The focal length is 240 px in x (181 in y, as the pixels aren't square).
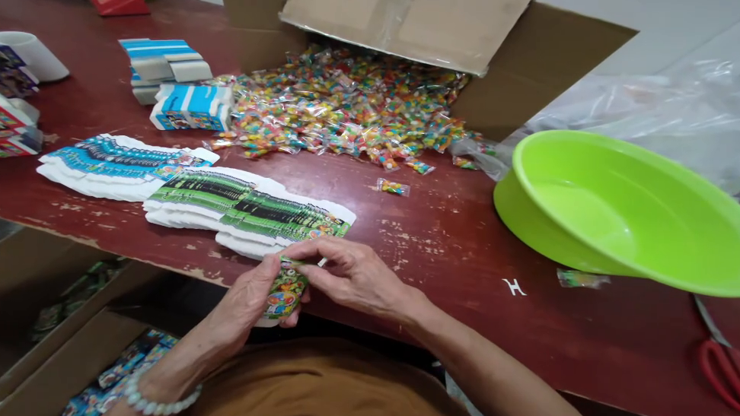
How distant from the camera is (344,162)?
0.48 m

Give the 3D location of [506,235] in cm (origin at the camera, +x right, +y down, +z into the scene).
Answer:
(24.4, 6.2, 48.5)

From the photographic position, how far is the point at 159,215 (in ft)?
1.03

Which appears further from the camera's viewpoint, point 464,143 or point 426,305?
point 464,143

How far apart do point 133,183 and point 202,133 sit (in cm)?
18.8

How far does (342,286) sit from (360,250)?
47 millimetres

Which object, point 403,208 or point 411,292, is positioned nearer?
point 411,292

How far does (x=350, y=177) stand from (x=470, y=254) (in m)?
0.27

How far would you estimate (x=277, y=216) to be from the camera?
343mm

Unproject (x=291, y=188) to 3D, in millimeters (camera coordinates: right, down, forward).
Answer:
(-143, -48, 420)

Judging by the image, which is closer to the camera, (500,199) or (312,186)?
(312,186)

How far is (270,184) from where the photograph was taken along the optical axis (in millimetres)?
388

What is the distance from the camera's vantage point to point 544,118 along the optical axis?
53.0 cm

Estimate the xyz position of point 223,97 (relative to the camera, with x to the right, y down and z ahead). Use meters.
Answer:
(-0.301, -0.301, 0.428)

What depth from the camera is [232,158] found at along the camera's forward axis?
42.1cm

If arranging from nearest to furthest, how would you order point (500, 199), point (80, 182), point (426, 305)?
point (426, 305) < point (80, 182) < point (500, 199)

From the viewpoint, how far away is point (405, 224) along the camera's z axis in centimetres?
43.7

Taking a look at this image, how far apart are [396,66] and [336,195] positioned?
17.57 inches

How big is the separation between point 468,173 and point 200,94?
1.992 ft

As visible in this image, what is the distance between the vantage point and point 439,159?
1.808 feet

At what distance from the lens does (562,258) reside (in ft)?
1.54

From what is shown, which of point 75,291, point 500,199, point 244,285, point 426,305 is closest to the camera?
point 244,285

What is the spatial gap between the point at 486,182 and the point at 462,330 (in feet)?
1.33
